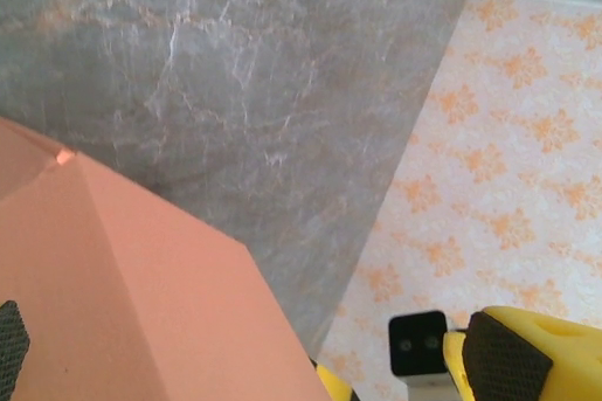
Q: Left or right of the gripper: the paper box at (x=163, y=334)?
A: left
Q: What is the projected distance from the fingertips to the paper box at (x=163, y=334) along the approach direction?
A: 17 mm
Q: From the hand camera, give the paper box at (x=163, y=334)'s vertical offset from the gripper centerline.
A: down 22 mm
